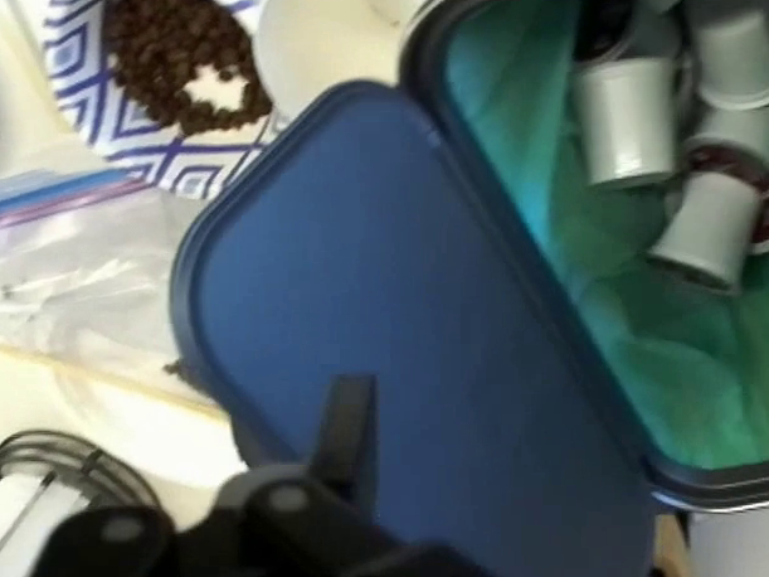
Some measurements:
Suppose the coffee pod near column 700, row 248 is dragged straight away from the lid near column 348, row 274. Which way does it move in the camera's view, left or right?
=> right
Hauling the coffee pod over to the lid, which side of the coffee pod is the trailing side, left or right?
=> right
Suppose a sound pulse were emitted from the camera. Which would it hit sooner, the coffee pod or the lid?
=> the lid
